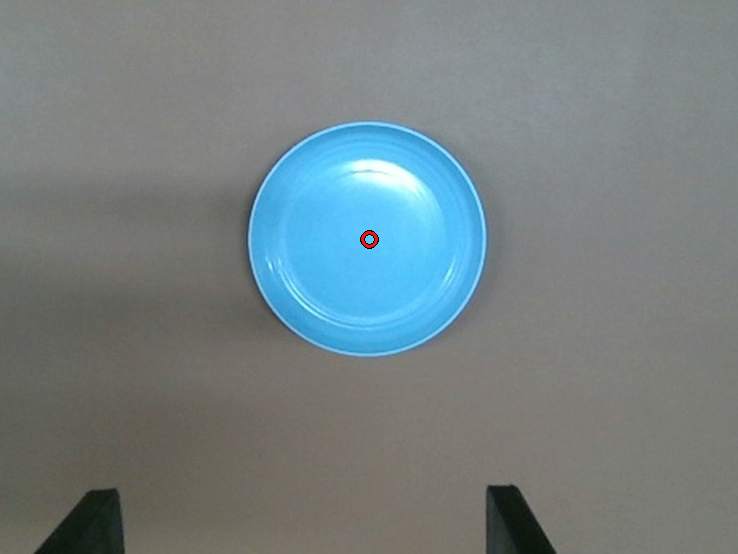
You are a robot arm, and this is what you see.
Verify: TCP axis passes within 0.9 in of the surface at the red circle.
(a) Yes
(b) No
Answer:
(b)
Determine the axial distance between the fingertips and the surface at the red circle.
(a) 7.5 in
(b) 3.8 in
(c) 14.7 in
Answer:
(c)
